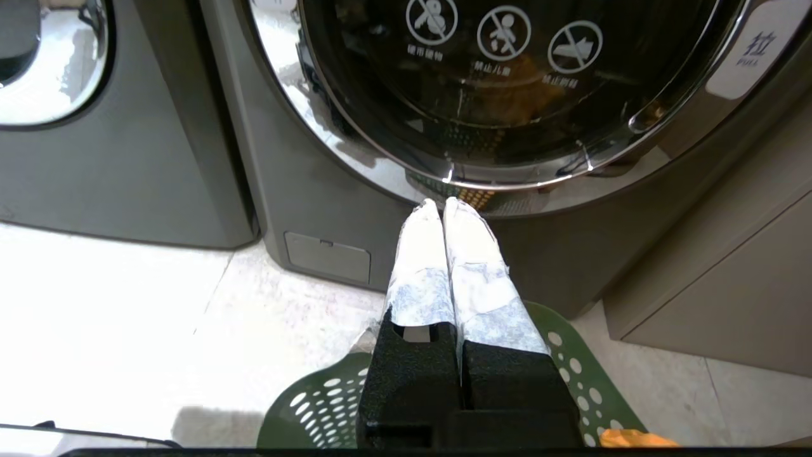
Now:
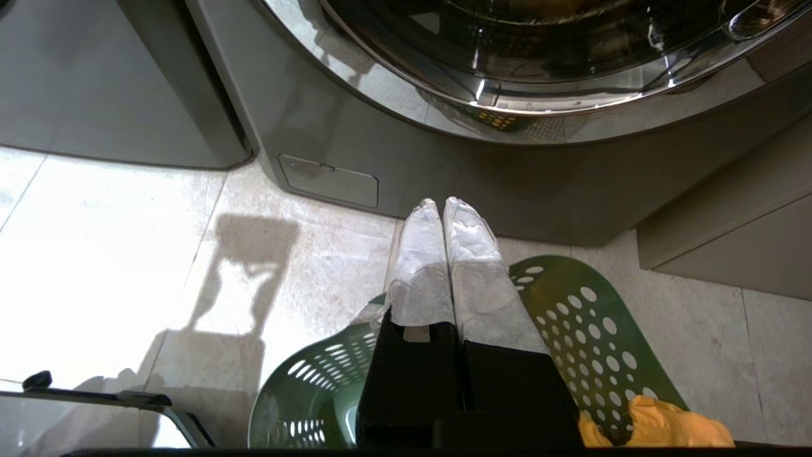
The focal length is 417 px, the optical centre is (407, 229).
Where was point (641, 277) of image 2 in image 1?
[612, 348]
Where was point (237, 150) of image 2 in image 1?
[245, 232]
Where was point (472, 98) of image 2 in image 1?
[450, 177]
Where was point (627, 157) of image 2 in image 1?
[578, 228]
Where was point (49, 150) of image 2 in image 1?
[75, 231]
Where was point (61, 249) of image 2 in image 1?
[69, 320]
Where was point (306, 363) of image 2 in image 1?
[305, 399]
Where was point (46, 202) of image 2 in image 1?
[63, 277]
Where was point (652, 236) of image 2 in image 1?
[616, 307]
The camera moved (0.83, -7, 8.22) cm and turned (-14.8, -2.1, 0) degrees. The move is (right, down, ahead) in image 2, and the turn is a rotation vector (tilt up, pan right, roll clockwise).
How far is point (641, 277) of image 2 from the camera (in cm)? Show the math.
Match in image 1: (612, 348)
Lens distortion: small
Without the rotation = (612, 348) rotated by (14.8, 2.1, 0) degrees = (623, 238)
Parallax in y = 238 - 277 = -39 px
Pixels from centre = 238 - 229 = 9 px
Depth = (focal length * move down - pixels from centre * move ahead) / parallax = (417 * (-7) - 9 * 8.22) / (-39) = (-2919 - 73.98) / (-39) = -2992.98 / (-39) = 76.7 cm
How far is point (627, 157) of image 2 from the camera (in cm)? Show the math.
Match in image 1: (578, 228)
Lens distortion: small
Without the rotation = (578, 228) rotated by (14.8, 2.1, 0) degrees = (603, 117)
Parallax in y = 117 - 157 = -40 px
Pixels from centre = 117 - 229 = -112 px
Depth = (focal length * move down - pixels from centre * move ahead) / parallax = (417 * (-7) - (-112) * 8.22) / (-40) = (-2919 - (-920.64)) / (-40) = -1998.36 / (-40) = 50.0 cm
